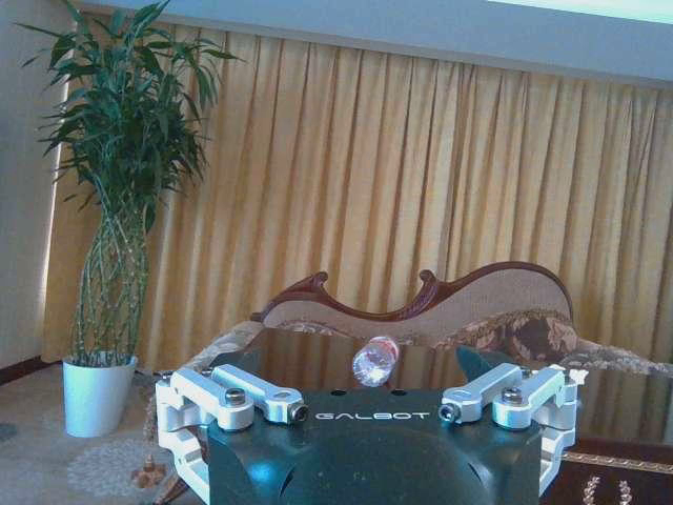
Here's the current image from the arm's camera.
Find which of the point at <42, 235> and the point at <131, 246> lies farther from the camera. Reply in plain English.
Seen from the camera, of the point at <42, 235> and the point at <131, 246> the further one is the point at <42, 235>.
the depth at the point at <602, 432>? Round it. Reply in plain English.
The distance from the camera to the point at <602, 432> is 0.6 meters.
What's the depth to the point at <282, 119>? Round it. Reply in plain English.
The point at <282, 119> has a depth from the camera of 2.7 meters.
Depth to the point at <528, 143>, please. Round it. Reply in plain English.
Seen from the camera, the point at <528, 143> lies at a depth of 2.8 meters.
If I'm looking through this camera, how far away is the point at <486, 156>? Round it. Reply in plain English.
The distance between the camera and the point at <486, 156> comes out to 2.8 meters.
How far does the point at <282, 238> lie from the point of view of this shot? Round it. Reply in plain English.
The point at <282, 238> is at a depth of 2.7 meters.
